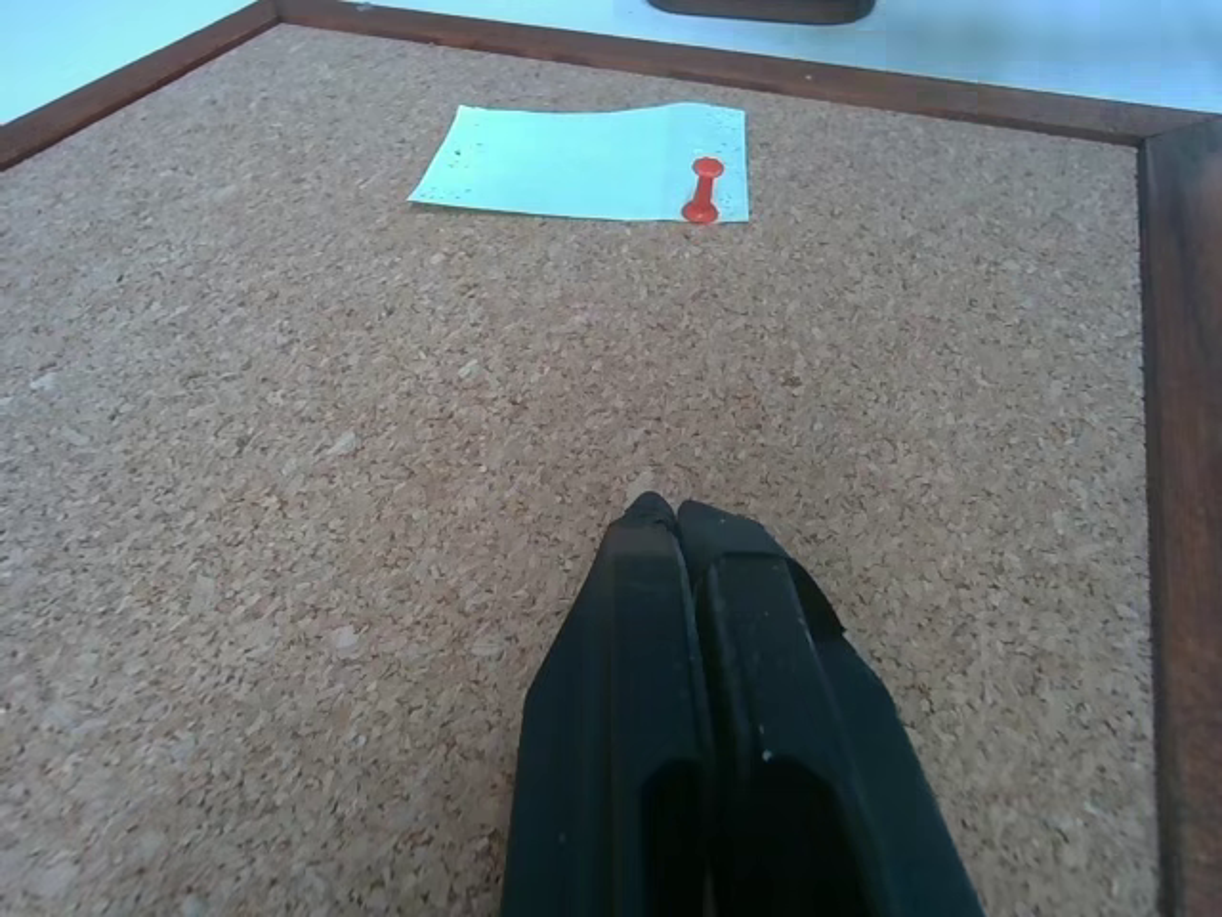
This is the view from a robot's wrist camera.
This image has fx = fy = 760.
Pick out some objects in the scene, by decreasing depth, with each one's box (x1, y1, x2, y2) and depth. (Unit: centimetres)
1. light blue paper note: [409, 103, 748, 222], 18.0 cm
2. red push pin: [682, 157, 724, 224], 16.6 cm
3. cork board: [0, 27, 1155, 915], 11.9 cm

